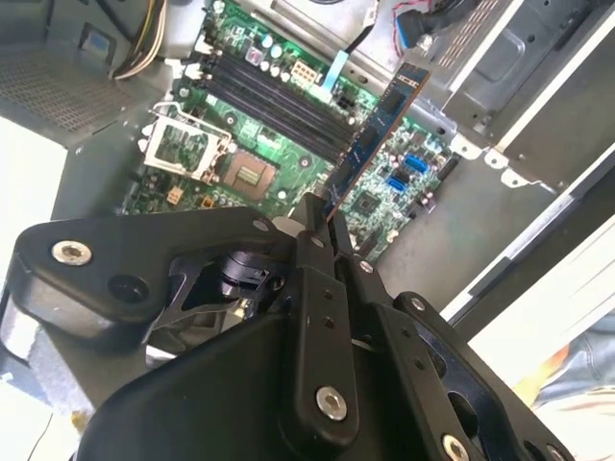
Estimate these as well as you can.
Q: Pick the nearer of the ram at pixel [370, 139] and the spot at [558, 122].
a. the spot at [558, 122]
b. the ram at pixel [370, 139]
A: b. the ram at pixel [370, 139]
